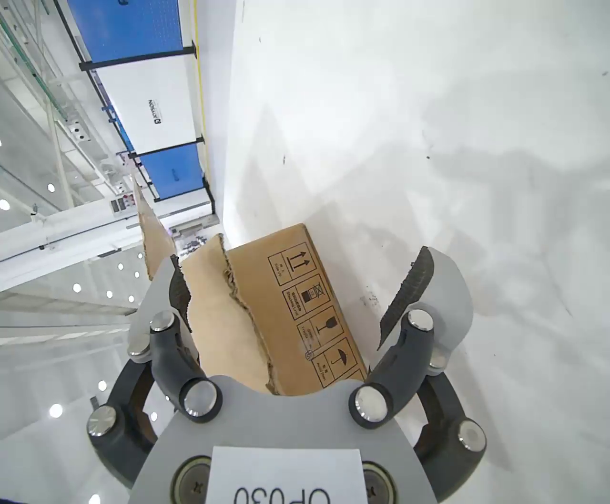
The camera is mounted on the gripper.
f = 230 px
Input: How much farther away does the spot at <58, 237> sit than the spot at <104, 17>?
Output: ~1.99 m
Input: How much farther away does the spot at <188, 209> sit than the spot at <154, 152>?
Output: ~1.15 m
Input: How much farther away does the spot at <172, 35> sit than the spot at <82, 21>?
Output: ~0.51 m
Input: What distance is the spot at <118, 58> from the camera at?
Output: ~2.16 m
